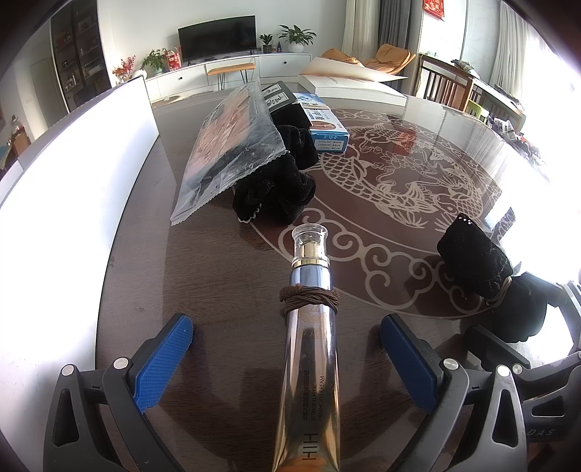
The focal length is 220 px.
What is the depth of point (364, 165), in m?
0.200
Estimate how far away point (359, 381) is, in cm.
9.6
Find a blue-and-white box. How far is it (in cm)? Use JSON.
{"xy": [329, 135], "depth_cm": 19.3}
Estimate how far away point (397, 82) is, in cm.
170.9
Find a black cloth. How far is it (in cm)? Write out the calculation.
Pixel: (279, 190)
Edge pixels: (261, 165), (310, 200)
Span in pixels = √((310 − 261)² + (200 − 165)²) = 60 px
Physical span ≈ 3.7 cm
Distance from the camera = focal length × physical span ÷ span in pixels = 220 × 3.7 ÷ 60 = 13.6 cm
